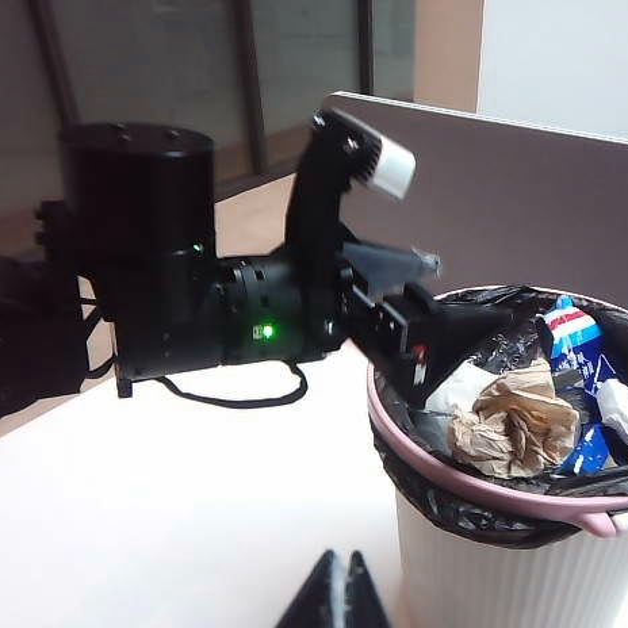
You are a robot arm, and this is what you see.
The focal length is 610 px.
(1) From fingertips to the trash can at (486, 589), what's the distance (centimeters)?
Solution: 36.3
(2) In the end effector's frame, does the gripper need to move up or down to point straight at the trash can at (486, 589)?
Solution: down
